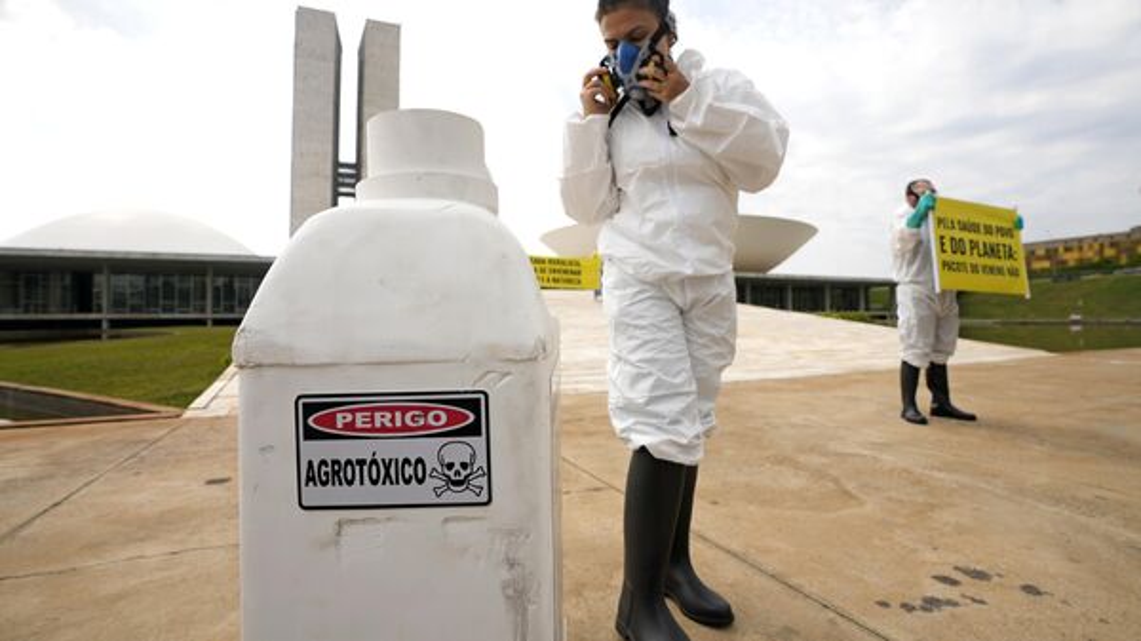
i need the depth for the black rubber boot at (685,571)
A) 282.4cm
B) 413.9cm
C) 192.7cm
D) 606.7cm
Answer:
C) 192.7cm
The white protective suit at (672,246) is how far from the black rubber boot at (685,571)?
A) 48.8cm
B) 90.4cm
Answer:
B) 90.4cm
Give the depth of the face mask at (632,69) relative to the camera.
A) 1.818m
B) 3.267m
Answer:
A) 1.818m
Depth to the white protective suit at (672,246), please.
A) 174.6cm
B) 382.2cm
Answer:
A) 174.6cm
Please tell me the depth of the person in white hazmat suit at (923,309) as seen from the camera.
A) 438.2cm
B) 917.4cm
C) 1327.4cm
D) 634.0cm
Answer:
A) 438.2cm
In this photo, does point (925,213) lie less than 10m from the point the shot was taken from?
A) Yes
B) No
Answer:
A) Yes
